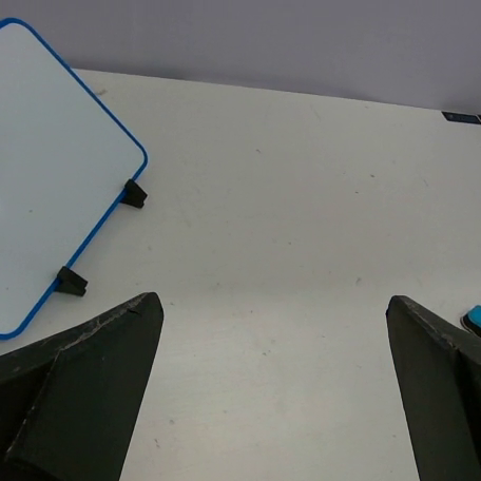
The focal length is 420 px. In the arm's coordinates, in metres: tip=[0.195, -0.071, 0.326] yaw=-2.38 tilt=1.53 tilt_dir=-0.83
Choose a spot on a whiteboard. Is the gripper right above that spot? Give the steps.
Whiteboard: pixel (47, 158)
Going straight down, the gripper lands at: (177, 464)
Error right in the picture ~ -0.193 m
Error up in the picture ~ 0.281 m
Picture right, in the arm's axes = (cos(yaw), sin(yaw)) = (cos(-2.38), sin(-2.38)) = (-0.724, -0.690)
Picture up, in the arm's axes = (-sin(yaw), cos(yaw)) = (0.690, -0.724)
Move = error right * picture right + error up * picture up = -0.193 * (-0.724, -0.690) + 0.281 * (0.690, -0.724) = (0.334, -0.070) m
Target = tip + move = (0.195, -0.071) + (0.334, -0.070) = (0.529, -0.141) m
Distance to move = sqrt(0.334**2 + (-0.070)**2) = 0.341 m
Lined up (within 0.02 m)? 0.341 >= 0.02, so no
